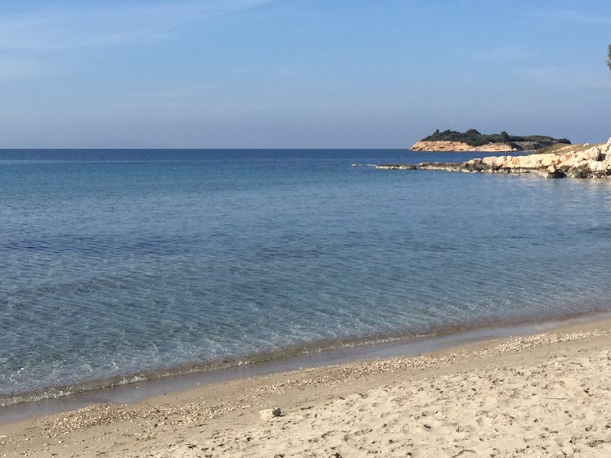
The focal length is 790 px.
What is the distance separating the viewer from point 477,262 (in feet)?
83.9

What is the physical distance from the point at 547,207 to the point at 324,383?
120ft

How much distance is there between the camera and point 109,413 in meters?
11.5

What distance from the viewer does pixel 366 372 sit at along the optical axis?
44.5 ft

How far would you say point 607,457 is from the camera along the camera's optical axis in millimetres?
8568

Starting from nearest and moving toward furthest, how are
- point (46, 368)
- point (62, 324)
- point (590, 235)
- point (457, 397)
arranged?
point (457, 397), point (46, 368), point (62, 324), point (590, 235)

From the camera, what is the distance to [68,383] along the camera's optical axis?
13.1m

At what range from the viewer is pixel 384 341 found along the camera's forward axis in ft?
53.1

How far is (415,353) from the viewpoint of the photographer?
15200mm

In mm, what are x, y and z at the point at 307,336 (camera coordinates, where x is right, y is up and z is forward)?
(-5, -2151, 16293)

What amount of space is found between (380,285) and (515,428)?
1194cm

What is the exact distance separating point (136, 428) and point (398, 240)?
20853mm

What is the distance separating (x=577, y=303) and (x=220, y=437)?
42.3 feet

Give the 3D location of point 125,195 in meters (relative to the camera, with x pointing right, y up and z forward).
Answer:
(-13.35, 2.50, 57.61)

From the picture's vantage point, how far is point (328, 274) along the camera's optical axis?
910 inches

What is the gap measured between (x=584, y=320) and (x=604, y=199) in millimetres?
36183

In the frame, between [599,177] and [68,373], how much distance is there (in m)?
70.7

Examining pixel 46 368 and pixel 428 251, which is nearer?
pixel 46 368

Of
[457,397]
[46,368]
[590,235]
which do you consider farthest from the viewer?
[590,235]

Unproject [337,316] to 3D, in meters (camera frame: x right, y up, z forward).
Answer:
(0.67, -1.91, 17.99)

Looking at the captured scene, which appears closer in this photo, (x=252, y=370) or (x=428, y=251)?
(x=252, y=370)

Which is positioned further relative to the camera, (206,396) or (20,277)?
(20,277)

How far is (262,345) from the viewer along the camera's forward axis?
15.6 meters
